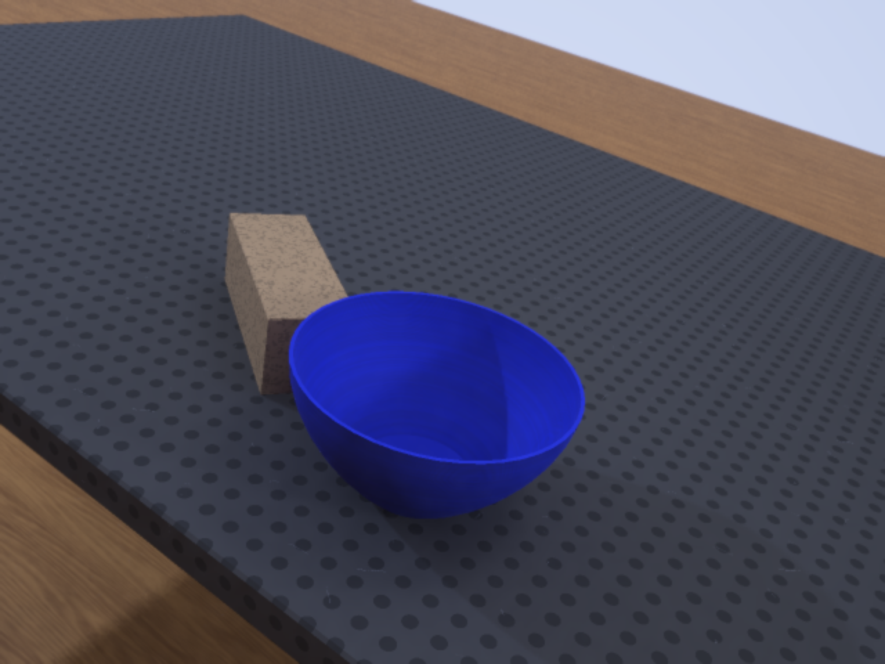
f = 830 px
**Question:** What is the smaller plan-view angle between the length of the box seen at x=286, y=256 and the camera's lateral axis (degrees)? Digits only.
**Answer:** 69

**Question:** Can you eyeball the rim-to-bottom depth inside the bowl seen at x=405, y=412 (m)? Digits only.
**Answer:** 0.079

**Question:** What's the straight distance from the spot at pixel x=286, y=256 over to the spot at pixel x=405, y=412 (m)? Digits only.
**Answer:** 0.149

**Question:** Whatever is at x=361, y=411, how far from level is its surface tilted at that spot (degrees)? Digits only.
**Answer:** 50

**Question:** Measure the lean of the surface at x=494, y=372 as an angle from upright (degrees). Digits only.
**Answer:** 28

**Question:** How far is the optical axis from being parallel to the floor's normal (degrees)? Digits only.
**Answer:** 60

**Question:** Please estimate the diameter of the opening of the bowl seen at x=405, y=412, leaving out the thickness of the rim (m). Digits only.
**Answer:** 0.162

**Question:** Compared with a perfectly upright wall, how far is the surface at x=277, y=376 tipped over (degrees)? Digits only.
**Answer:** 0

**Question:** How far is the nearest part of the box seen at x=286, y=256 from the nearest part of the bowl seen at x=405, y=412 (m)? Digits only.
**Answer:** 0.016

